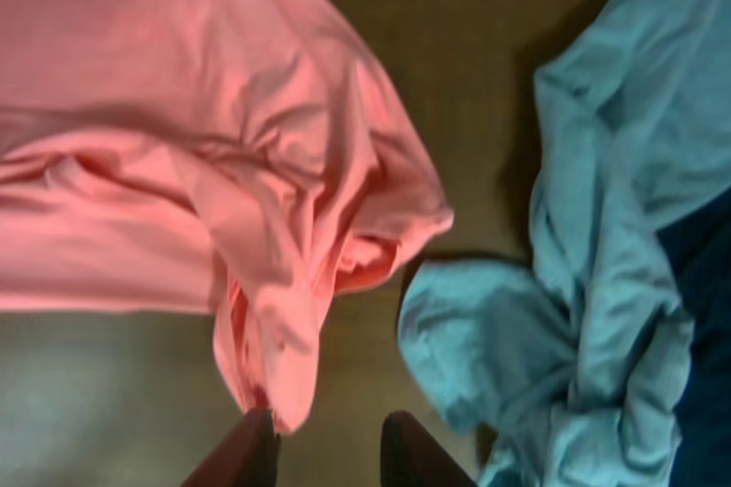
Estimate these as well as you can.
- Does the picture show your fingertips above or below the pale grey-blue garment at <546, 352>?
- below
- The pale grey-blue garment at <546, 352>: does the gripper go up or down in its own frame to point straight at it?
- down
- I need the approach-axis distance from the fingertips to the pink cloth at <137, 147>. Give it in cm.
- 28.6 centimeters
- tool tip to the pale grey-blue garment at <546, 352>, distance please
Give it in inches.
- 10.7 inches
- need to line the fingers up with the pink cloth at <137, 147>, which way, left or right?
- left
